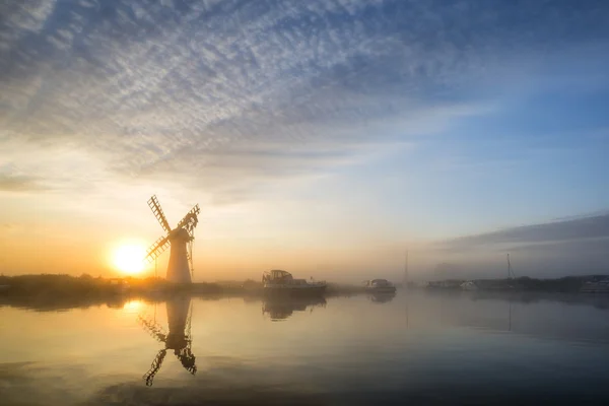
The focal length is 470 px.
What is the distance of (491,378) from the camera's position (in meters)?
19.5

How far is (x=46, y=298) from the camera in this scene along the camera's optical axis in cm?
7219

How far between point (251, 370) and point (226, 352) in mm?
5228

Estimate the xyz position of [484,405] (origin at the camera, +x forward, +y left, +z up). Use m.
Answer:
(15.58, -5.98, -6.72)

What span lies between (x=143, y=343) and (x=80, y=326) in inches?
454

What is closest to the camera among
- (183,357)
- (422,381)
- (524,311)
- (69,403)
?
(69,403)

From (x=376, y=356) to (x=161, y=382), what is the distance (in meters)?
11.1

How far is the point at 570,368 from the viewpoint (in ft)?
70.4

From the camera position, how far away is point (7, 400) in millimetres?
15766

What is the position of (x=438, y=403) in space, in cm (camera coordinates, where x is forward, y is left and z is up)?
(1566, -449, -669)

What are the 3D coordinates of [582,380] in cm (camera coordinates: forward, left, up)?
(1923, -1137, -725)

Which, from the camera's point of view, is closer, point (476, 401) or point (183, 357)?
point (476, 401)

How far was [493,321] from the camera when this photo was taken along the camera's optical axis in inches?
1718

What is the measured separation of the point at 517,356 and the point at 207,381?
53.0 ft

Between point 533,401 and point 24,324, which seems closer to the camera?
point 533,401

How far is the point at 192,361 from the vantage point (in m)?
22.4

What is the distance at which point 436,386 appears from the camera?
59.3 feet

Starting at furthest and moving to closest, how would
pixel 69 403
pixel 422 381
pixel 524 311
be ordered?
pixel 524 311 > pixel 422 381 > pixel 69 403

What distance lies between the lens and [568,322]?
43031 mm

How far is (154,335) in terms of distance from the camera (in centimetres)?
3145

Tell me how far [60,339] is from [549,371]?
90.3 ft

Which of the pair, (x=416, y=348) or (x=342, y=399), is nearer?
(x=342, y=399)

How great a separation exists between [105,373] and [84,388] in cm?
256
